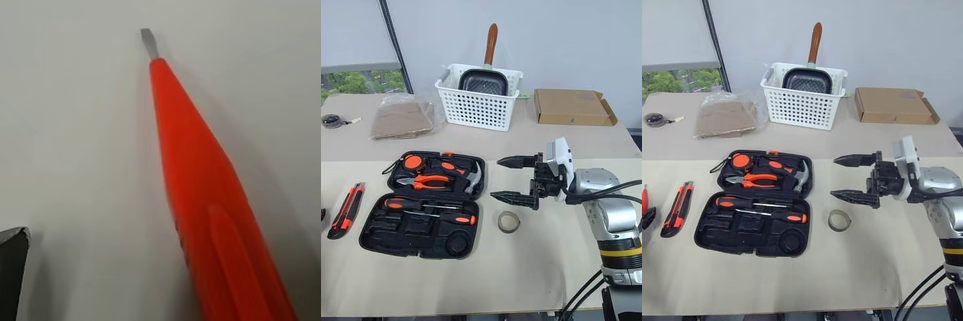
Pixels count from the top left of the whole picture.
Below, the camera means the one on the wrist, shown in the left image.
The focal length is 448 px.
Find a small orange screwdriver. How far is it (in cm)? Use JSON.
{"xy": [228, 259], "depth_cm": 8.7}
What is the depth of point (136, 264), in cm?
9.7
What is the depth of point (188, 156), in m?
0.102
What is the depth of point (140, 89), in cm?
12.0
